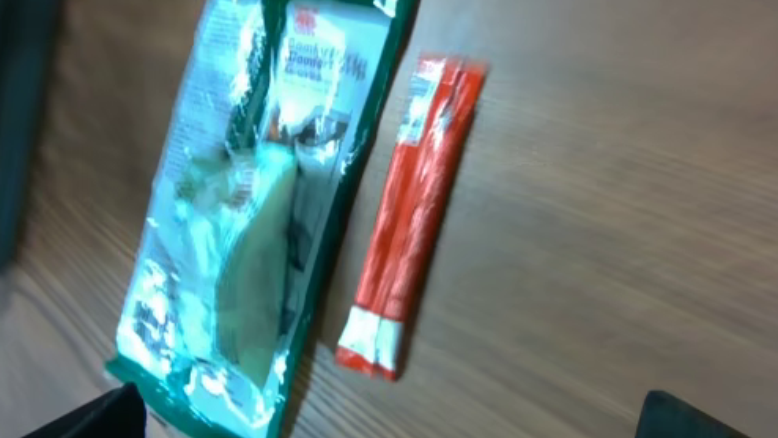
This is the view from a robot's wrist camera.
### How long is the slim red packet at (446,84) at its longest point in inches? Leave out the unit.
6.0

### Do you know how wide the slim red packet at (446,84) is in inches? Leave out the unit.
1.2

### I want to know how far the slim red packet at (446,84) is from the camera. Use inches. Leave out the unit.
9.3

